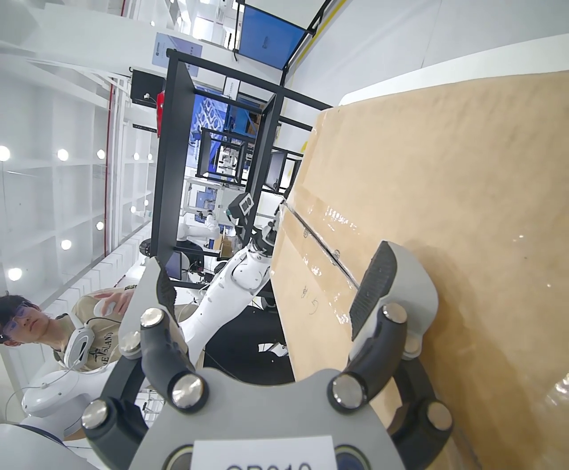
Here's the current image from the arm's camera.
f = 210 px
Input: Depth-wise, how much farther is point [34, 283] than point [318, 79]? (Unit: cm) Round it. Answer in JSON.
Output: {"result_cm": 102}
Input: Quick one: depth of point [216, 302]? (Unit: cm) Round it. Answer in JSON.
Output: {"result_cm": 56}
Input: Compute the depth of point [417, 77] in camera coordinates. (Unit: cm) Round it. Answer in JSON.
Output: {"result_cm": 32}
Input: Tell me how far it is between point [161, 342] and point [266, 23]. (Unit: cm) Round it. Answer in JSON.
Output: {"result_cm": 404}
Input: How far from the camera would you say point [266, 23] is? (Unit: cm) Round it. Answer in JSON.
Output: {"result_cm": 277}
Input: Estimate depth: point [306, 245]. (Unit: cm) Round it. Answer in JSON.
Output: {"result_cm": 24}
